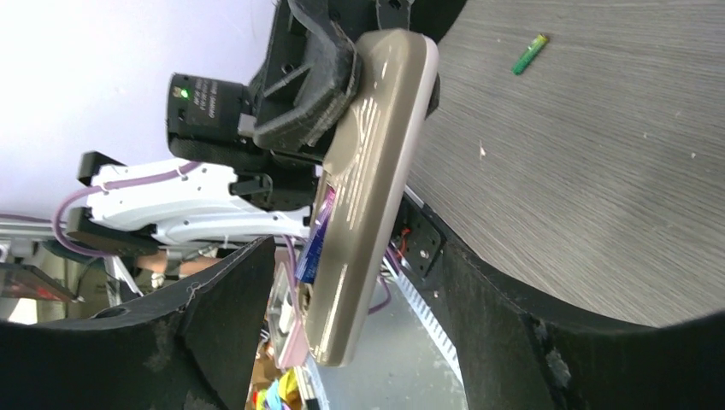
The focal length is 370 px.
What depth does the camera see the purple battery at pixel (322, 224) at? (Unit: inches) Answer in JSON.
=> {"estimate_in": 5.9}
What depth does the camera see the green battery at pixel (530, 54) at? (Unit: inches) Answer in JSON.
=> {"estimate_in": 14.4}
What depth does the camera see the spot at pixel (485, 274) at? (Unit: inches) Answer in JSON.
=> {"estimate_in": 4.1}
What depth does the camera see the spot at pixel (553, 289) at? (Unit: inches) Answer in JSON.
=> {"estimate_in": 12.9}
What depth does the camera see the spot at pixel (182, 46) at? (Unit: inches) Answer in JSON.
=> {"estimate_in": 23.8}
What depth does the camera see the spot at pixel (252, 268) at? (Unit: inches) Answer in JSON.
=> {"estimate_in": 4.7}
